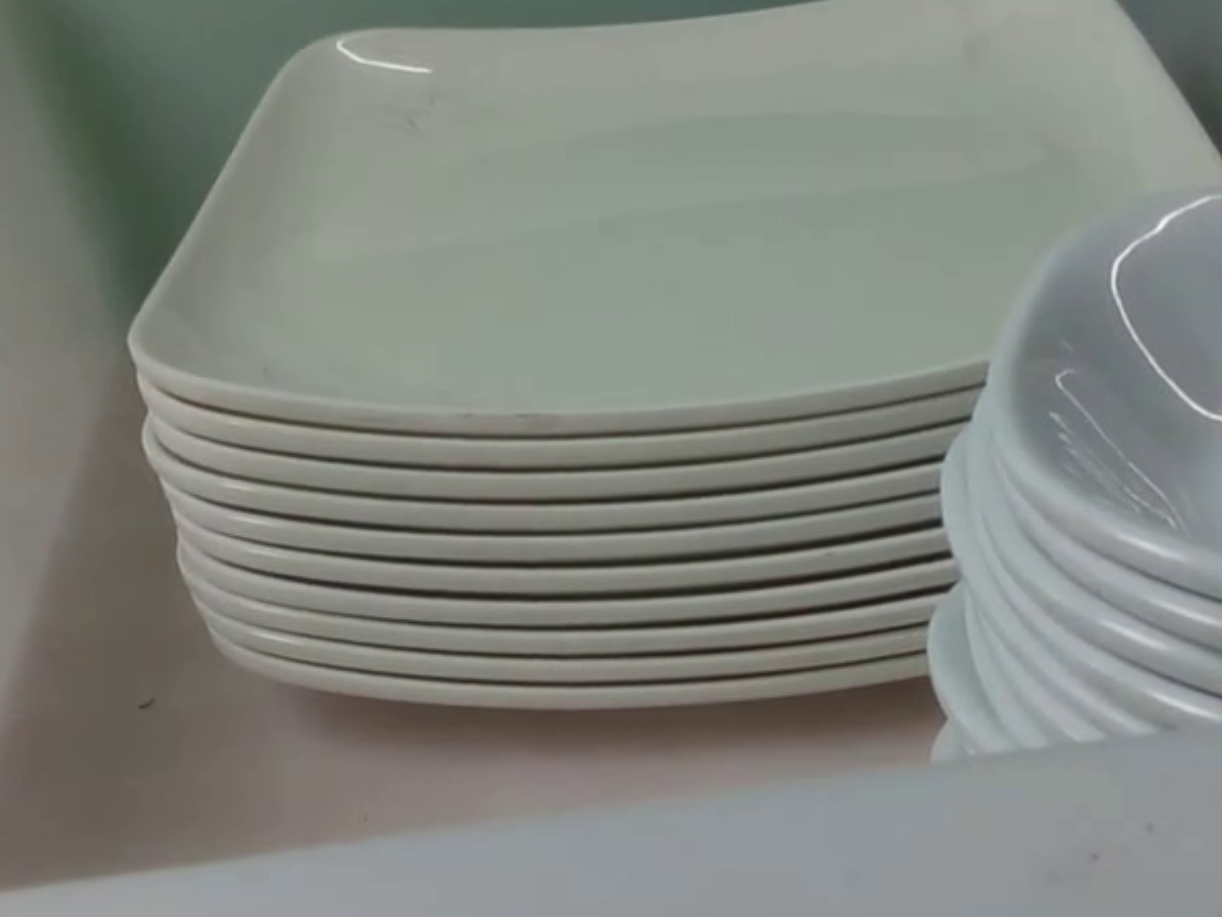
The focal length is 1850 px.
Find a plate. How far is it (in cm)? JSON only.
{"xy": [525, 212], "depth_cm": 47.7}
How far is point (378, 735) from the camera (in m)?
0.40
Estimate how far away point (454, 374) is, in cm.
41.0
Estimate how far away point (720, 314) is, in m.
0.43
